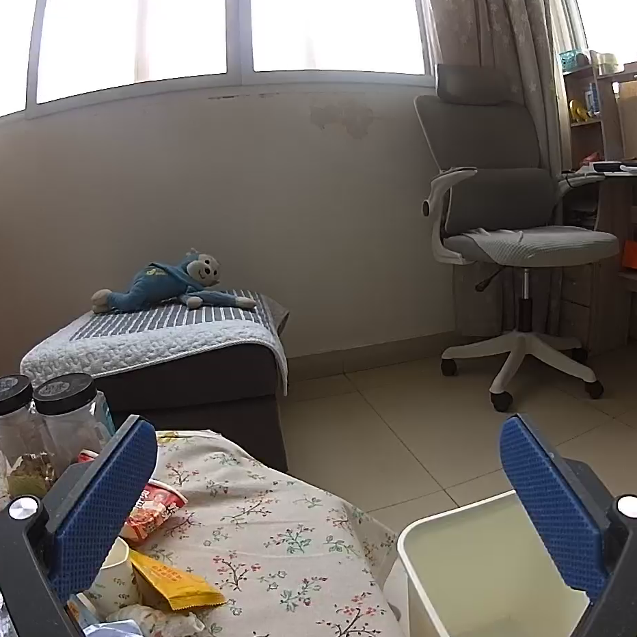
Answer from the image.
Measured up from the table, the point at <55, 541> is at 286 mm.
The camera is 342 mm above the table.
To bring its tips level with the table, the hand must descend 276 mm.
